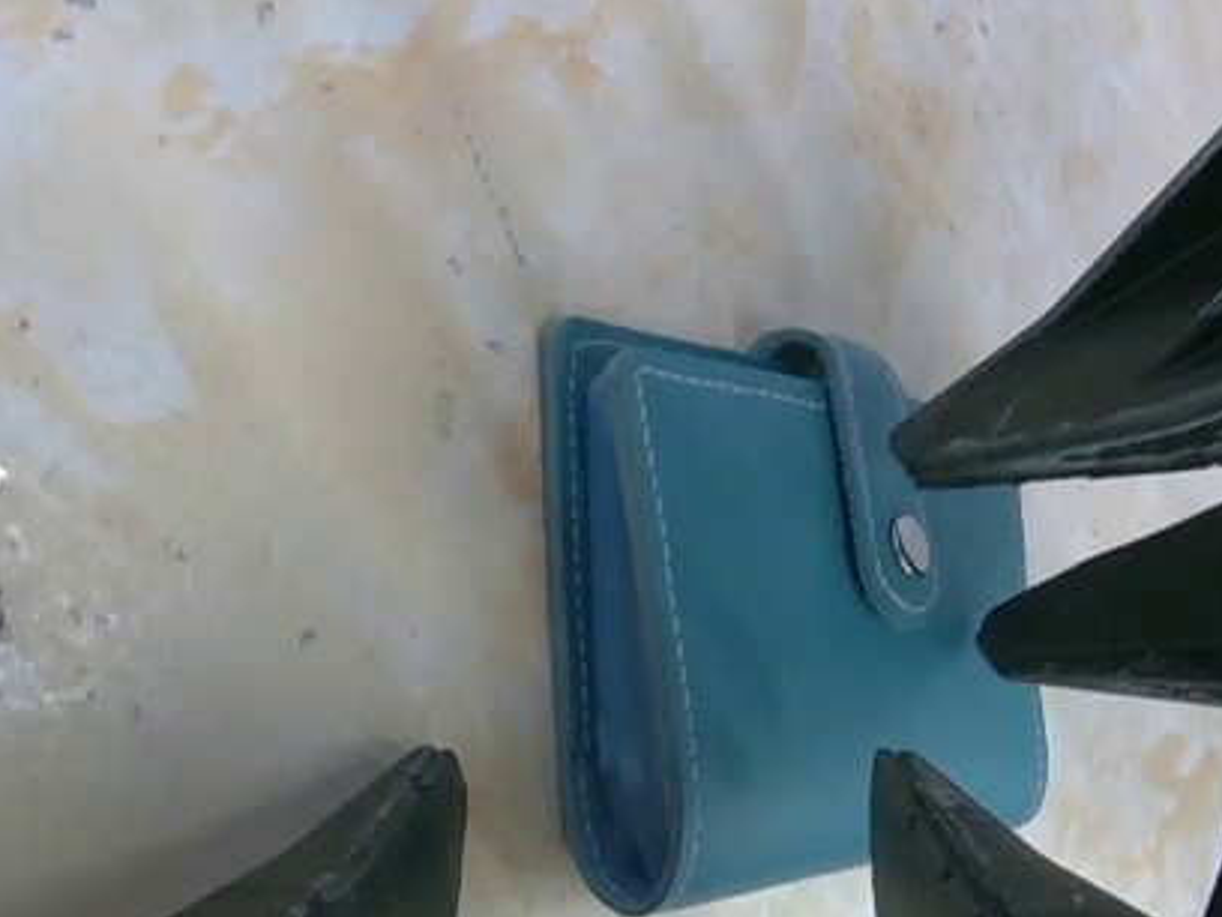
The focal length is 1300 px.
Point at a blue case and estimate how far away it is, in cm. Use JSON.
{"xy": [765, 657], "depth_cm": 17.5}
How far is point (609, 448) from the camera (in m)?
0.169
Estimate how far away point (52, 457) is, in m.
0.124
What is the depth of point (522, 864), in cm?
16.3
